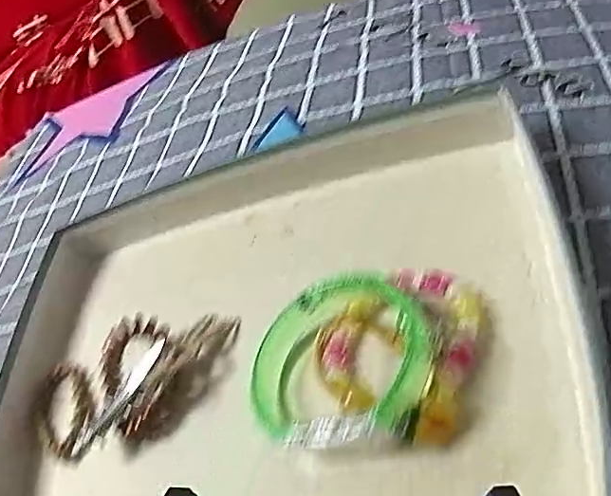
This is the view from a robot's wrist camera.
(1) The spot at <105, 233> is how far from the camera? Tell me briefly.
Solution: In this image, the depth of the spot at <105, 233> is roughly 36.2 centimeters.
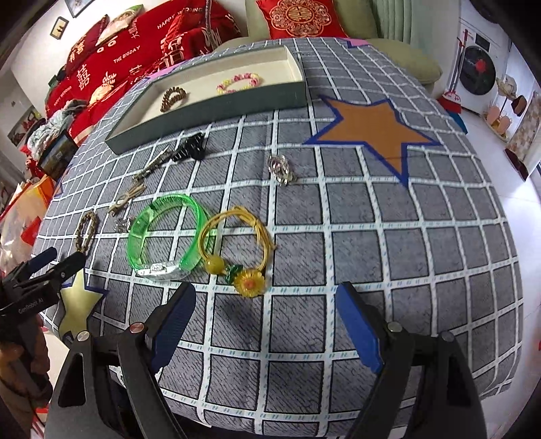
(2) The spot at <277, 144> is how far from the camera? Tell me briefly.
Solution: In this image, the depth of the spot at <277, 144> is roughly 18.3 centimeters.
